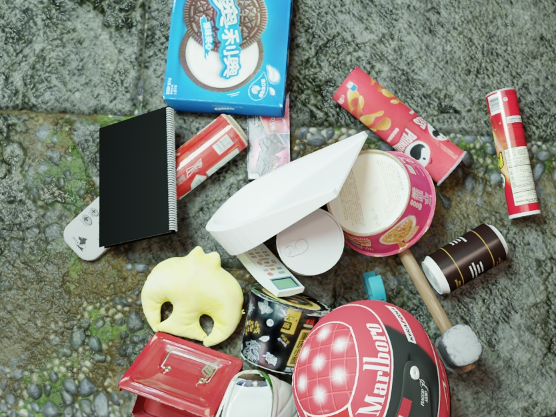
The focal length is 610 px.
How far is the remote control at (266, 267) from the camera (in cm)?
97.7
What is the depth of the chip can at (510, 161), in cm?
103.3
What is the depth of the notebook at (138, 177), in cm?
97.9
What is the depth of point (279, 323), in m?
0.913
